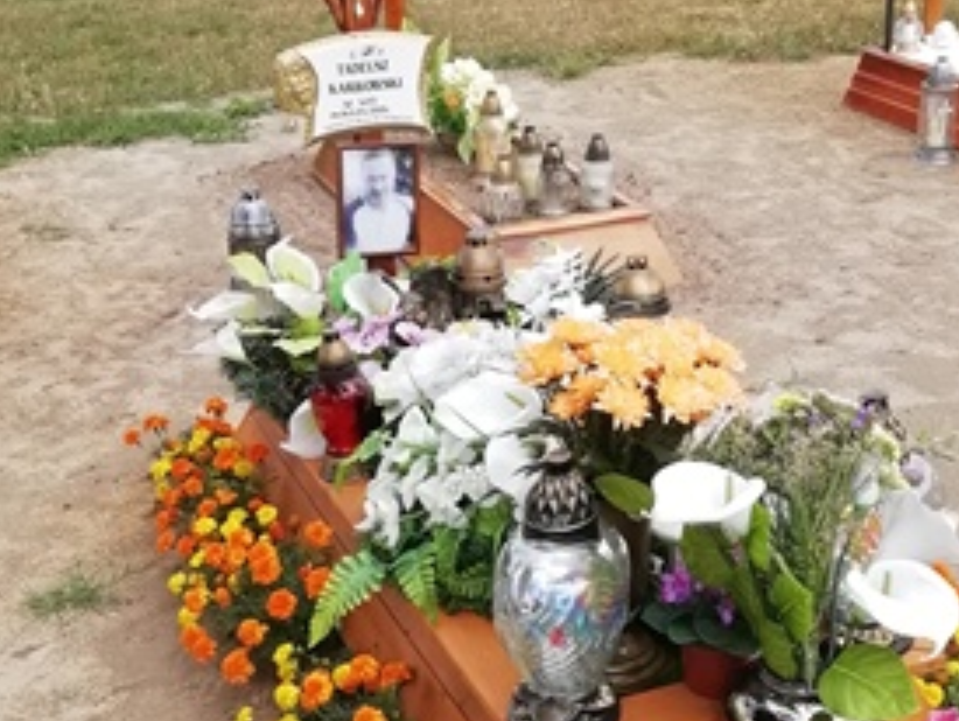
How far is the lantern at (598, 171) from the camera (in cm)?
444.4
